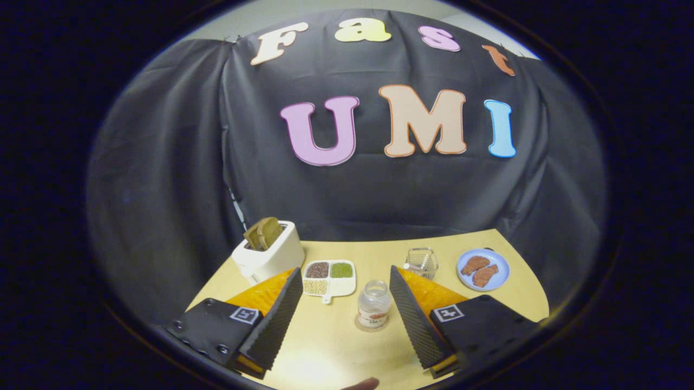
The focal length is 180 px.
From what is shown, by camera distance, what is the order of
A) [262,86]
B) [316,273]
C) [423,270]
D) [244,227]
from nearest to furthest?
[423,270], [316,273], [262,86], [244,227]

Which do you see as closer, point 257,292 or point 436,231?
point 257,292

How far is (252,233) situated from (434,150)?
0.677 metres

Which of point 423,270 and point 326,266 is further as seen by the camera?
point 326,266

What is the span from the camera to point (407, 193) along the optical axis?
0.675 m

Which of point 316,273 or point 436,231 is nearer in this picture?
point 316,273

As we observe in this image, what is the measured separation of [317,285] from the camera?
0.420m

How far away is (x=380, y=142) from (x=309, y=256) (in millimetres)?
514

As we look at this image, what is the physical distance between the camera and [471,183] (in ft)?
2.088

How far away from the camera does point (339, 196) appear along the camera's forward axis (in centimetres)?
70.2

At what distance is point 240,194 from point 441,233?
3.132 feet

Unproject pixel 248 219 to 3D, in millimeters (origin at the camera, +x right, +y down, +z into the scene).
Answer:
(-503, 99, 762)

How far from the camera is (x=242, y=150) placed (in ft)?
2.083

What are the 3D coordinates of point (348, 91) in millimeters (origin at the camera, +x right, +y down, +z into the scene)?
(-10, -454, 521)

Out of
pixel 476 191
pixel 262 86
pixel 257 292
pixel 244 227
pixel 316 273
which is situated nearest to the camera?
pixel 257 292

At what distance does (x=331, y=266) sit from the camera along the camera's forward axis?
0.489m

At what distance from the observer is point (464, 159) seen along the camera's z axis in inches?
23.62

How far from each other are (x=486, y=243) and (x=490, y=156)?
42.7 centimetres

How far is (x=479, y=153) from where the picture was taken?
22.89 inches

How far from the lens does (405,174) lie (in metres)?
0.646

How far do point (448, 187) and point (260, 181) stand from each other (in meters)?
0.790

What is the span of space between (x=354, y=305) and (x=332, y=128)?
2.116ft

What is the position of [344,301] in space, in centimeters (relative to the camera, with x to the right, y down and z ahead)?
(-1.8, 29.2, 38.6)
